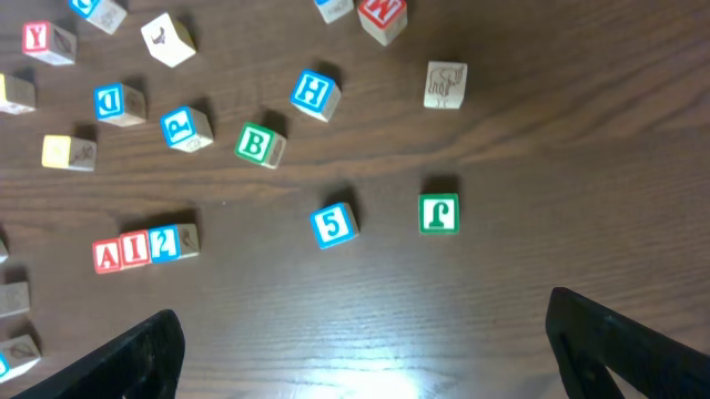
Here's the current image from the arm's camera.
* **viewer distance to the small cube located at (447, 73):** 28 centimetres
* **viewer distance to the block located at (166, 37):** 33 centimetres
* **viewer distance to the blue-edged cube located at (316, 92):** 30 centimetres
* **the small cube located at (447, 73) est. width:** 3 centimetres
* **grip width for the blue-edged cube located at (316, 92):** 4 centimetres
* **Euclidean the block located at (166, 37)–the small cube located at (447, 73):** 25 centimetres
